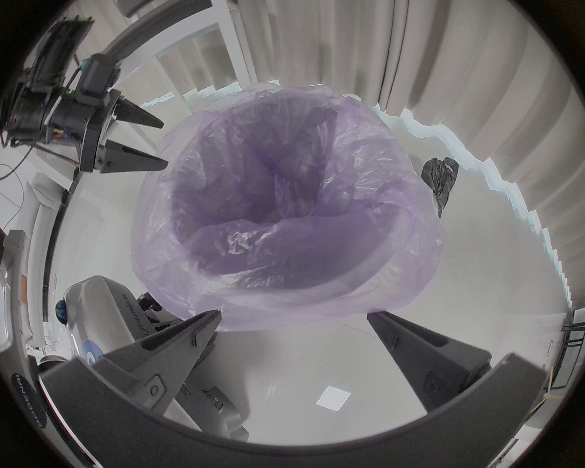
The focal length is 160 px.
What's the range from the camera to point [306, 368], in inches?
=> I'd say 10.1 in.
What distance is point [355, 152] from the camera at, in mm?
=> Approximately 149 mm.
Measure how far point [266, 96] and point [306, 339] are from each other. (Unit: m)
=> The distance is about 0.400 m.
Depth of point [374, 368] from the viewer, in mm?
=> Depth: 236 mm.
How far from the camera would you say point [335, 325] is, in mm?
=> The camera is 279 mm from point [335, 325].
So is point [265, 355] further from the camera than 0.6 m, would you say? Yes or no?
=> No.
